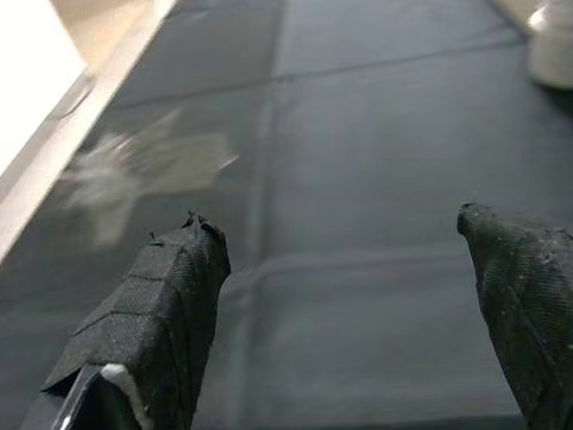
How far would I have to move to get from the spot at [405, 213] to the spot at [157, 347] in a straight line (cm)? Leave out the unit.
17.4
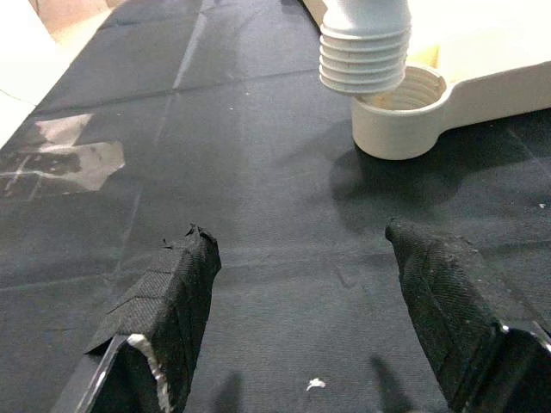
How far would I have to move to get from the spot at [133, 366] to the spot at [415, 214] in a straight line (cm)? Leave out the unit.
16.8
